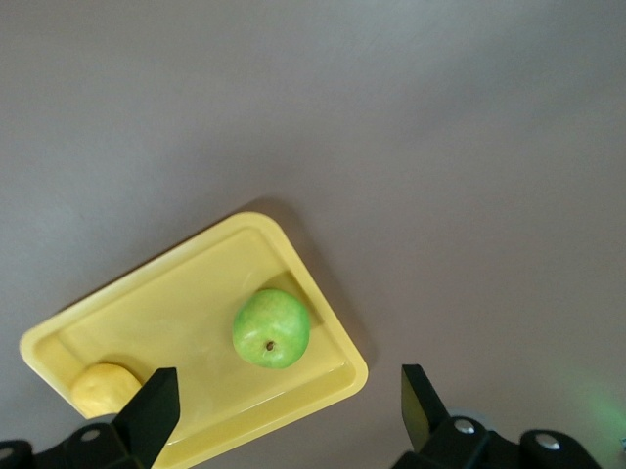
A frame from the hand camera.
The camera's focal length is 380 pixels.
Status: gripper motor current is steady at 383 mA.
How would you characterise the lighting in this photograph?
The lighting is soft and rather dim, with gentle shadows around the objects.
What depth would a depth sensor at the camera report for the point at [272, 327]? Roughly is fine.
About 37 centimetres.
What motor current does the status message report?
The status message reports a gripper motor current of 383 mA.
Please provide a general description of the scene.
A yellow rectangular tray with rounded corners rests on a plain grey surface. It holds a green apple and a pale yellow rounded object that is partly hidden by a black gripper finger. A second black gripper finger is visible toward the lower right.
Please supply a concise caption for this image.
Yellow tray holding a green apple
